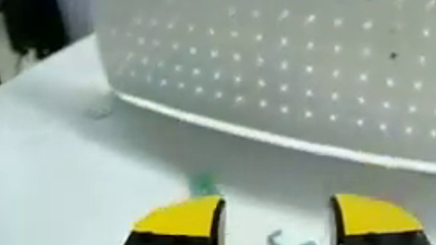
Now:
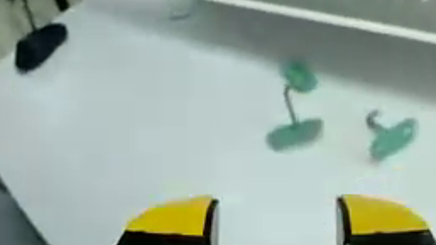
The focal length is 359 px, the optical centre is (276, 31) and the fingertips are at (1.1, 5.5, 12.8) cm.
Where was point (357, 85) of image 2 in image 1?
[260, 203]
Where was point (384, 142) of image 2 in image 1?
out of view
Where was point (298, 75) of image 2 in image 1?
[203, 191]
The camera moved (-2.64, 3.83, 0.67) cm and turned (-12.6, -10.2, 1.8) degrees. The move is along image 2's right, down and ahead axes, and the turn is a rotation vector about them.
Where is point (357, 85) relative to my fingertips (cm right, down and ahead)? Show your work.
Match in image 1: (260, 203)
Lens distortion: too large to triangulate
Estimated depth ≈ 32.4 cm
Right of the camera ≈ 7.4 cm
Down from the camera ≈ 5.0 cm
From the fingertips = (right, down, depth) − fingertips = (7.4, 5.0, 32.4) − (1.1, 5.5, 12.8) = (6.3, -0.5, 19.6) cm
If I closed now, would that point be between the fingertips? no
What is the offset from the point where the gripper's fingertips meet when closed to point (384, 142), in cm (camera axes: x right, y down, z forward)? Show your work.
Match in image 1: out of view, so can't triangulate
Estimated depth ≈ 25.0 cm
Right of the camera ≈ 8.0 cm
Down from the camera ≈ 8.3 cm
From the fingertips = (right, down, depth) − fingertips = (8.0, 8.3, 25.0) − (1.1, 5.5, 12.8) = (6.9, 2.8, 12.2) cm
If I closed now, would that point be between the fingertips? no
